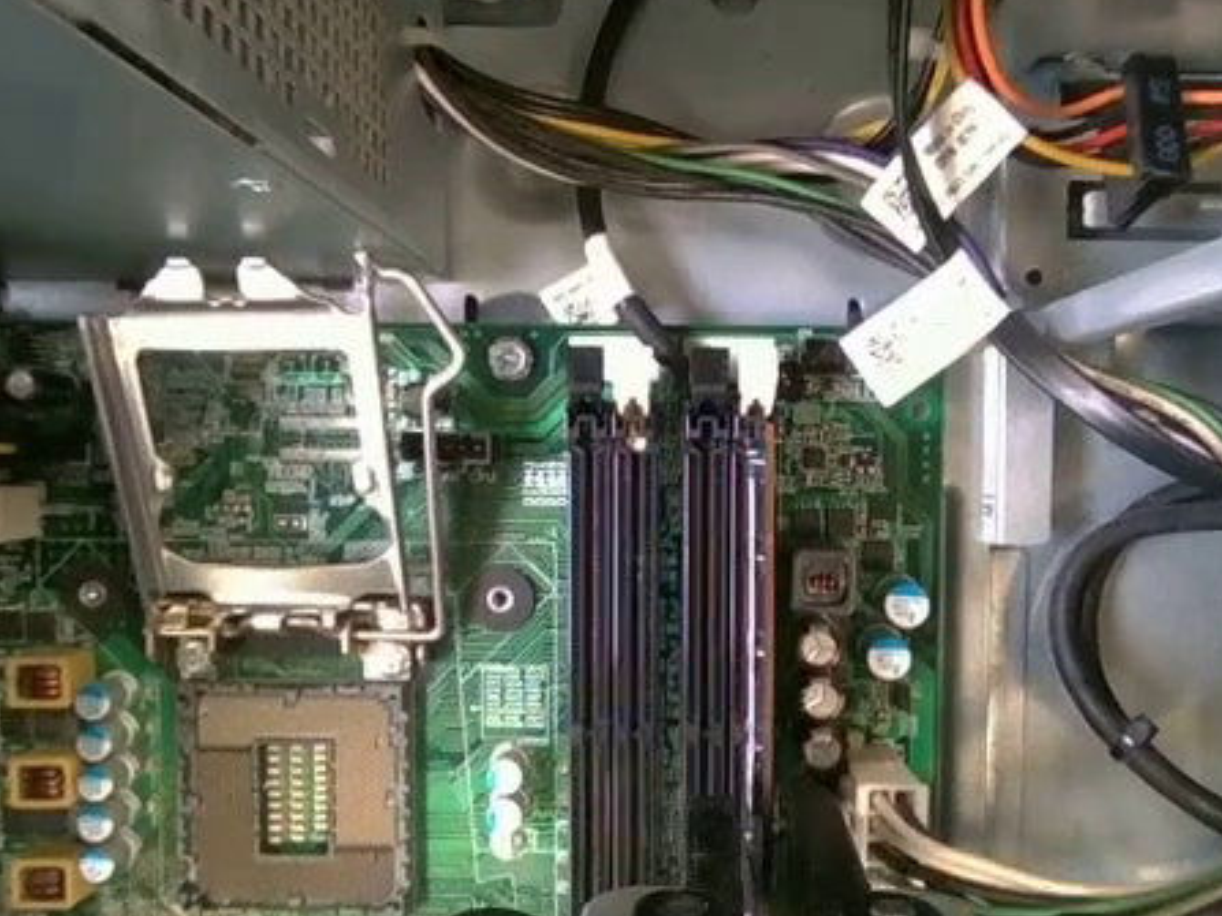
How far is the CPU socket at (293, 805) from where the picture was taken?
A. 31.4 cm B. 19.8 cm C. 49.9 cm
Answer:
B
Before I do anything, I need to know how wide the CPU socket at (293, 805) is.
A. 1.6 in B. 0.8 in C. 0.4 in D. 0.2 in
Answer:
A
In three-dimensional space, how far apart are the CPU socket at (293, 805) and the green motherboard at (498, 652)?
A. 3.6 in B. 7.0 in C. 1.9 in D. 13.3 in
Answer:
C
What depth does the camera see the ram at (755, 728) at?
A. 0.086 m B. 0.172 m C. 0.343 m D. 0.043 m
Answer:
B
